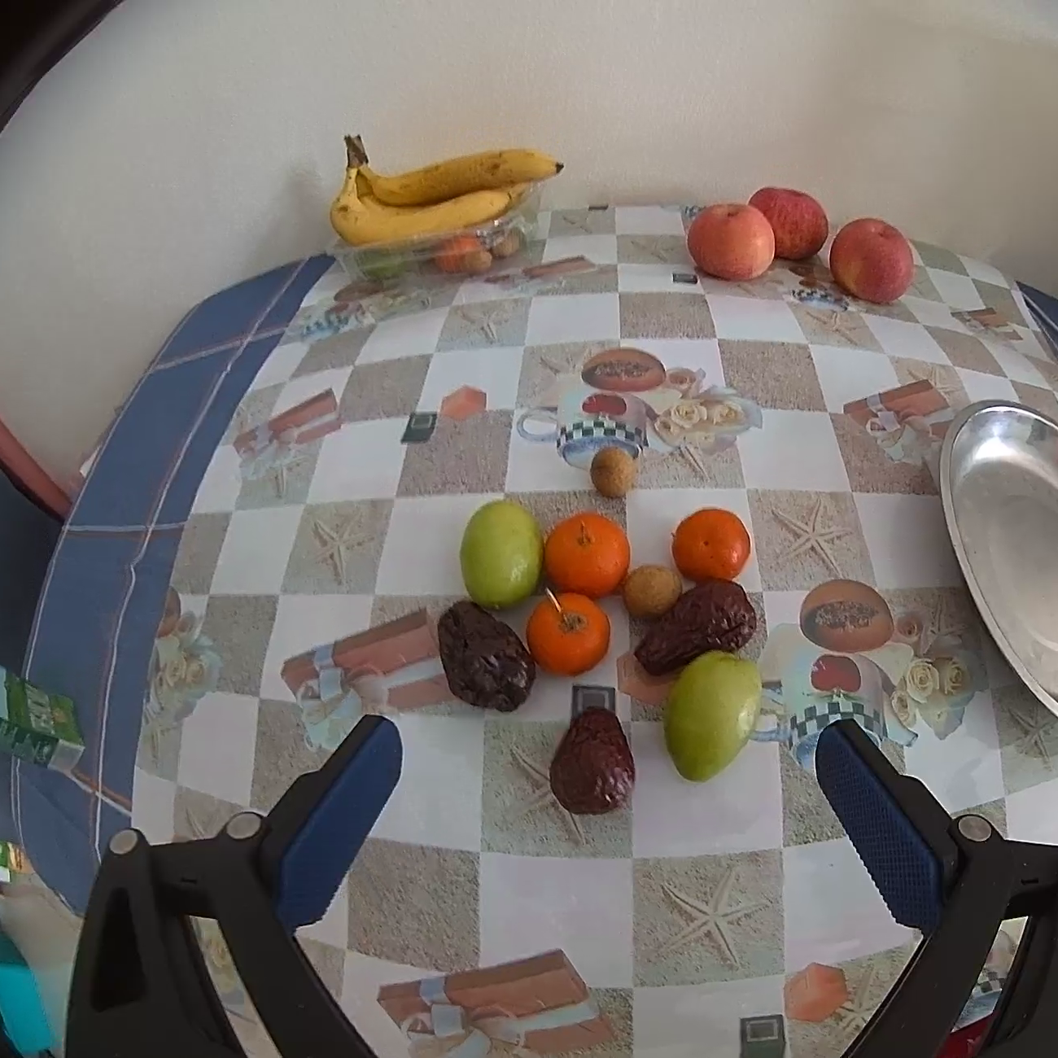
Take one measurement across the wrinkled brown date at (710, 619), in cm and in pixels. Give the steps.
Physical size ≈ 5.0 cm
Edges: (640, 643), (751, 605)
Size in pixels = sqrt((751 - 640)^2 + (643 - 605)^2) = 117 px
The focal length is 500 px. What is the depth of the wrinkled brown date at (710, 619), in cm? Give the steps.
Depth = focal length * physical size / size in pixels = 500 * 5.0 / 117 = 21.4 cm
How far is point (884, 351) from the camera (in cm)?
30.7
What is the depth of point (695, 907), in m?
0.177
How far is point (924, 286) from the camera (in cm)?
37.2
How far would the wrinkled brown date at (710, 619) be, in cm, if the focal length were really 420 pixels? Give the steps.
Depth = focal length * physical size / size in pixels = 420 * 5.0 / 117 = 17.9 cm
